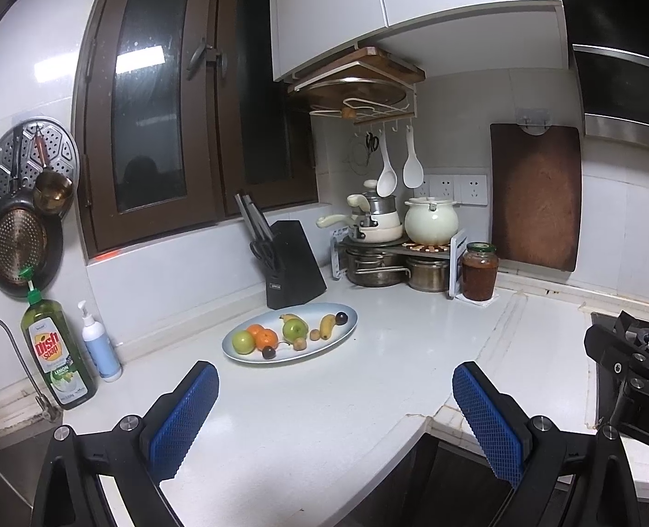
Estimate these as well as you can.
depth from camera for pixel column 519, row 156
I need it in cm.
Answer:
about 59.4cm
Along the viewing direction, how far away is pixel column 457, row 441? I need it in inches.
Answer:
about 12.3in
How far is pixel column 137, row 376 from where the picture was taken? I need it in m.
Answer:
about 0.490m
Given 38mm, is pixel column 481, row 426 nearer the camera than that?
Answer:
no
